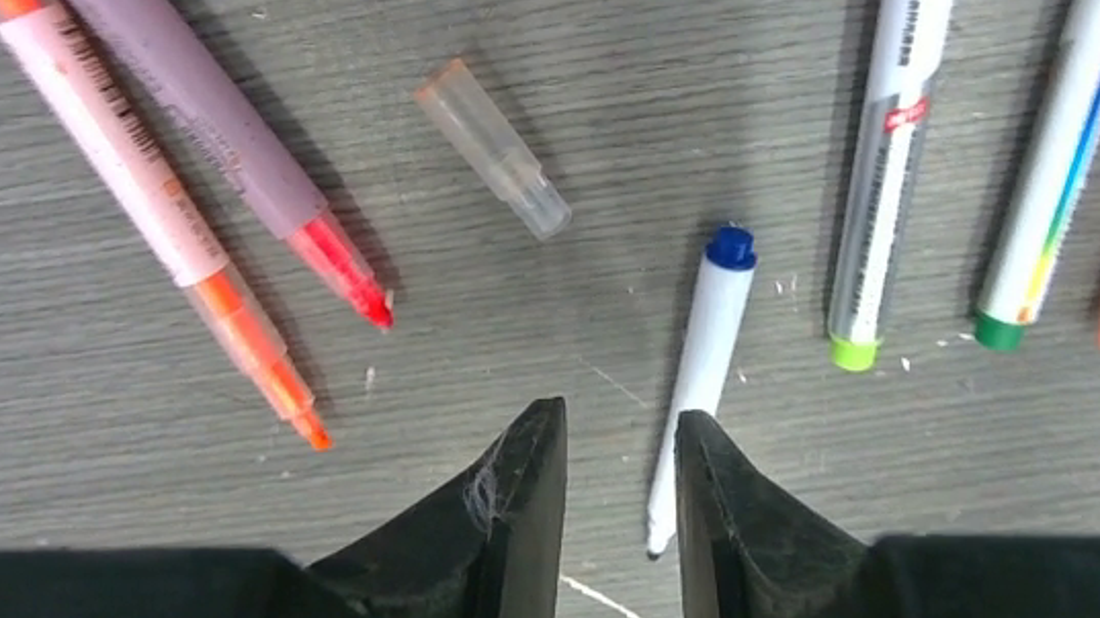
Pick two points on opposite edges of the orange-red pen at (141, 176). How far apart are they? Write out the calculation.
Actual size ≈ 1.0 cm
Opposite edges: (115, 195), (165, 159)
Apparent size = √((165 − 115)² + (195 − 159)²) = 62 px
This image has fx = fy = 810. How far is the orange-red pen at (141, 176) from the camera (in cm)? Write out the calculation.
Depth = focal length × actual size ÷ apparent size = 810 × 1.0 ÷ 62 = 13.1 cm
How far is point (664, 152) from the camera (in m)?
0.143
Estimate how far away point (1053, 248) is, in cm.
14.3
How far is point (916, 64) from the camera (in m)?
0.124
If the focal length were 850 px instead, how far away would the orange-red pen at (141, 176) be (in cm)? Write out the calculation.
Depth = focal length × actual size ÷ apparent size = 850 × 1.0 ÷ 62 = 13.7 cm
